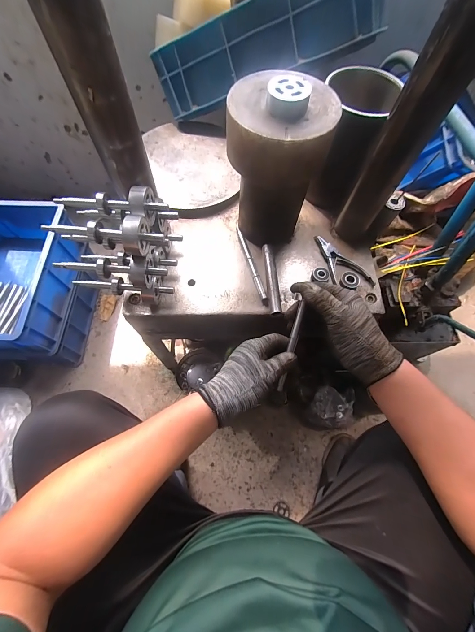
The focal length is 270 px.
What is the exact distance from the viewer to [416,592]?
324 millimetres

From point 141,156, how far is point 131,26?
63.7 cm

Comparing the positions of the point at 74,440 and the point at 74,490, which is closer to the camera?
the point at 74,490

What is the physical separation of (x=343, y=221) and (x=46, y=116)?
99.7 cm

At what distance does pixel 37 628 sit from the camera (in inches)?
8.70

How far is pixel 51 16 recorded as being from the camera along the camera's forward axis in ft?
0.81

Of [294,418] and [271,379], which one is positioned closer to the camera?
[271,379]

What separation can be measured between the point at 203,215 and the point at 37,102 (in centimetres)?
76.3

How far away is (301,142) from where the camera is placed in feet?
1.07

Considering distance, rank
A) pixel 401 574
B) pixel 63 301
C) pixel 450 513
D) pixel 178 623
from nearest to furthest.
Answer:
pixel 178 623, pixel 450 513, pixel 401 574, pixel 63 301

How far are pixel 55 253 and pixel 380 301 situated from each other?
78.8cm

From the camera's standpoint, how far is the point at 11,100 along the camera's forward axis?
813 millimetres

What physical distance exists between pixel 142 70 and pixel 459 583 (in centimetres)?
126.2

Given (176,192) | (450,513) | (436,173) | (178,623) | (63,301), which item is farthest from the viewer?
(63,301)

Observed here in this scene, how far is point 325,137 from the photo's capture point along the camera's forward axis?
33.6cm

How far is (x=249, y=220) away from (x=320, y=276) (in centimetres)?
16.3

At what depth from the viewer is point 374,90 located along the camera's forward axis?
0.47 metres

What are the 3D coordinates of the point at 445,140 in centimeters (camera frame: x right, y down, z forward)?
(44.9, -38.0, 58.8)

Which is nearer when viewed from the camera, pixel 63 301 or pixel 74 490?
pixel 74 490

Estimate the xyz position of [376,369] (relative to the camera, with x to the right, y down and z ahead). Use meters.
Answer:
(0.164, 0.063, 0.321)

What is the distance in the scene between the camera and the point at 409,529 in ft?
1.12

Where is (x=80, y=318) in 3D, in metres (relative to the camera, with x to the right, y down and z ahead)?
(-0.497, 0.006, 0.861)

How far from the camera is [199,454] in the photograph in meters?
0.77
